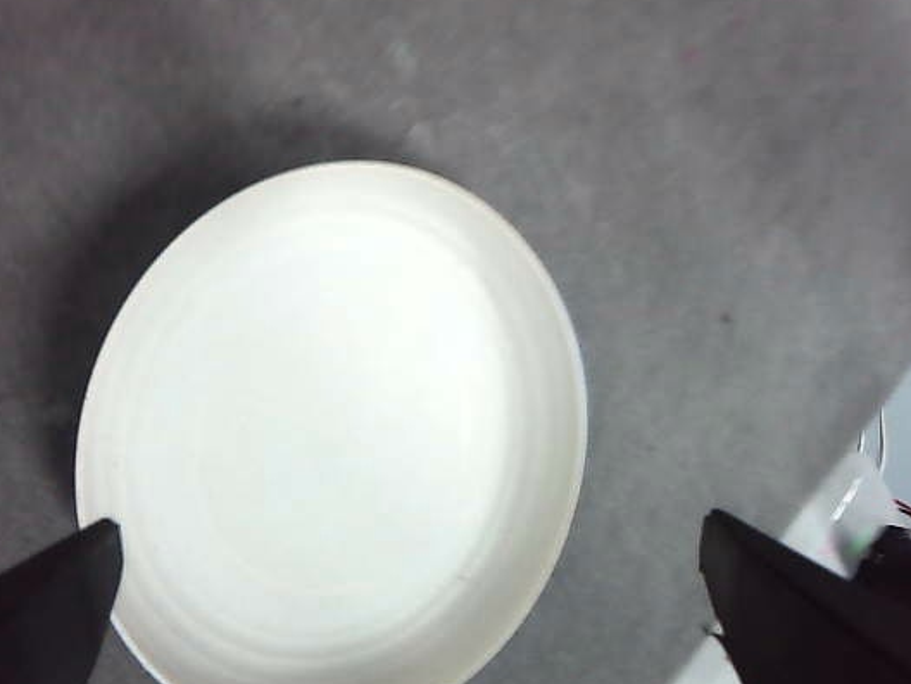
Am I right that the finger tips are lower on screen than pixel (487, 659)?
no

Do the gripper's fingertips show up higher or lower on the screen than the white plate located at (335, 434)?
lower

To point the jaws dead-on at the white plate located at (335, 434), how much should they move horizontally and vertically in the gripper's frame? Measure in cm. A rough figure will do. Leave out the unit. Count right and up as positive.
-3, -6

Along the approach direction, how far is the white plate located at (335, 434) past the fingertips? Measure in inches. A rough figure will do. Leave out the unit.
6

